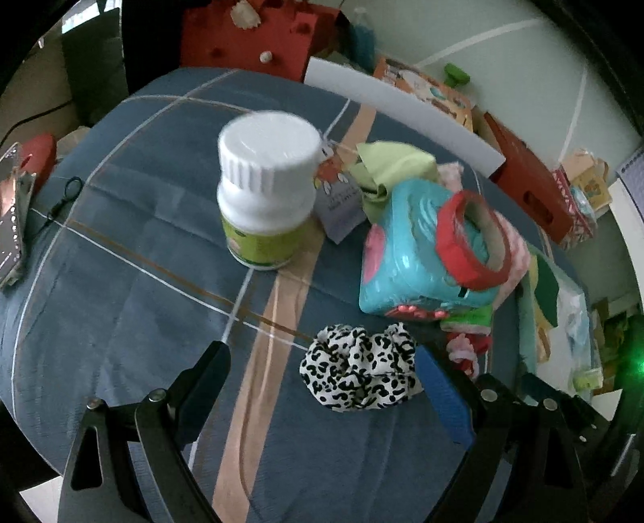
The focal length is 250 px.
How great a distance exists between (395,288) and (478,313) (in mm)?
98

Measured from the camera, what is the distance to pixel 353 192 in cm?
21.1

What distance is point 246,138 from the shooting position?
3.94 inches

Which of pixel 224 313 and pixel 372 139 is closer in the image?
pixel 224 313

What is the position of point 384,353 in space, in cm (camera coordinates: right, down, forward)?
(4.0, 4.8, 14.5)

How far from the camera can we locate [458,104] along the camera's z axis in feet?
1.268

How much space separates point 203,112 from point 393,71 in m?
0.409

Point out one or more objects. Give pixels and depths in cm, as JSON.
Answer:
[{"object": "leopard-print scrunchie", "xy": [360, 368], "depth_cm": 14.3}]

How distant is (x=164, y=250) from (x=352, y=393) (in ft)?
0.565

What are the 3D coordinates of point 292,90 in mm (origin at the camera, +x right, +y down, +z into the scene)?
(-43, -277, 291)

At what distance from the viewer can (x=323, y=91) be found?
31.2cm

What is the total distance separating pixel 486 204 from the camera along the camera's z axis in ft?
0.401

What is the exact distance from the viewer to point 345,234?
0.204m

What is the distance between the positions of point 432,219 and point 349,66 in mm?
429

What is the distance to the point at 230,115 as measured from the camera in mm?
232

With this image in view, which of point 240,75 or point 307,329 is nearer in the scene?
point 307,329

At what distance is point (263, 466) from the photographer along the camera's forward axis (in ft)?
0.422

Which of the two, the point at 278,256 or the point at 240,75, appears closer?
the point at 278,256
